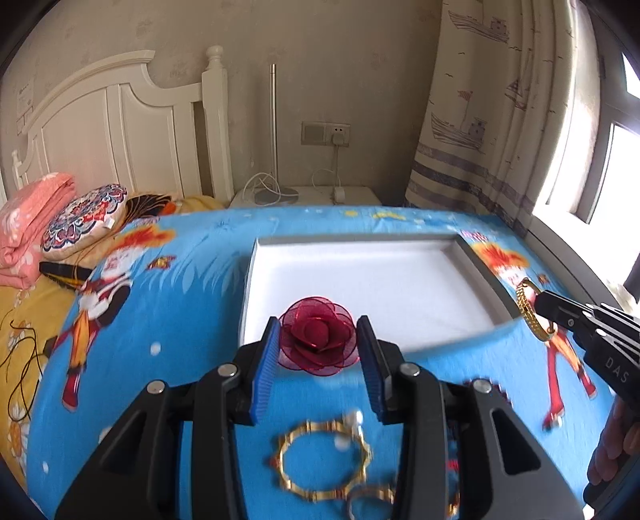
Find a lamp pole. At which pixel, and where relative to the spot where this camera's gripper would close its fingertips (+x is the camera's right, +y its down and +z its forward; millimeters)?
[272, 120], offset (-149, -494, 558)

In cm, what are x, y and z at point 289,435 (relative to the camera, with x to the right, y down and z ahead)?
(-2.2, 12.7, 14.9)

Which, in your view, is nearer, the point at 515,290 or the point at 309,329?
the point at 309,329

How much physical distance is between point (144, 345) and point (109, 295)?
0.116m

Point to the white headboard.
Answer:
(120, 132)

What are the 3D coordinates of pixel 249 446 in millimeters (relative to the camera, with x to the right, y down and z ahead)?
(-53, 138, 143)

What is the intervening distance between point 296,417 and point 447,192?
0.674 metres

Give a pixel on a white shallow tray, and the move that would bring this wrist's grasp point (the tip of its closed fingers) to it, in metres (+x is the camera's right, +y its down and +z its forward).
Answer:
(472, 256), offset (0.217, -0.045, 0.170)

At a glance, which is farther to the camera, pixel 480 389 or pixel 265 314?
pixel 265 314

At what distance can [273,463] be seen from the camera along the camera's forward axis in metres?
0.133

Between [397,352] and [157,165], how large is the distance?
101.8cm

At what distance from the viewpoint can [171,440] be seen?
5.2 cm

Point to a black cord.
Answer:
(27, 362)

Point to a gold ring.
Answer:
(370, 500)

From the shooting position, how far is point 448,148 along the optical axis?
562mm

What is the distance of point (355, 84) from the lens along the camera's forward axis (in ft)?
2.305

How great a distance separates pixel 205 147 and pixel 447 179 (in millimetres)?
816

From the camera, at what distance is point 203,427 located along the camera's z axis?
0.170 ft

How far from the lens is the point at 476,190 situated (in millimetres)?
590

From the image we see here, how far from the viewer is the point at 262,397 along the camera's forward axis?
0.247ft

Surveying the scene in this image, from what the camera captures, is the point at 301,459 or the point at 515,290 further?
the point at 515,290

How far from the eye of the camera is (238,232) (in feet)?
1.166
